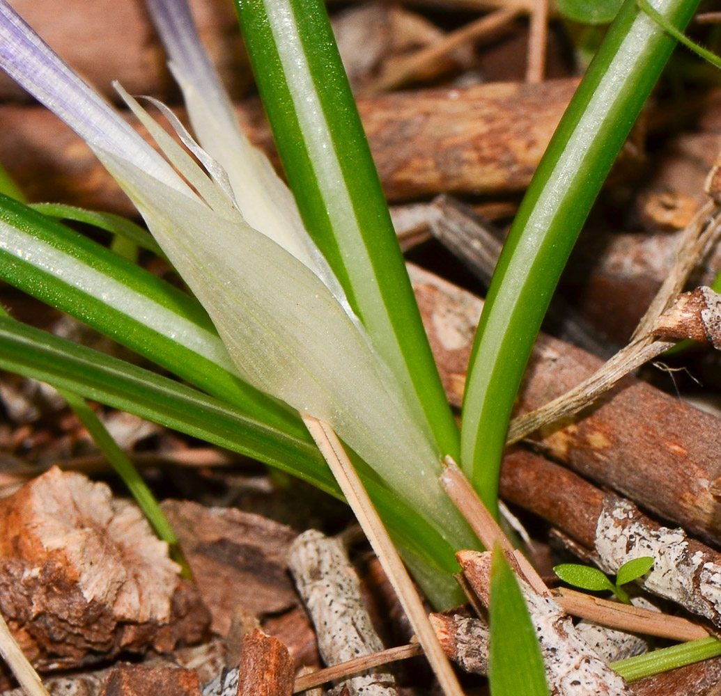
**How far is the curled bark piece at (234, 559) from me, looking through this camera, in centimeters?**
10.2 cm

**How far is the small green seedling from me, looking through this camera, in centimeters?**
8.2 cm

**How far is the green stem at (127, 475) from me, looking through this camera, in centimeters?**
9.6 cm

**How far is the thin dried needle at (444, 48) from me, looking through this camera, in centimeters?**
13.4 cm

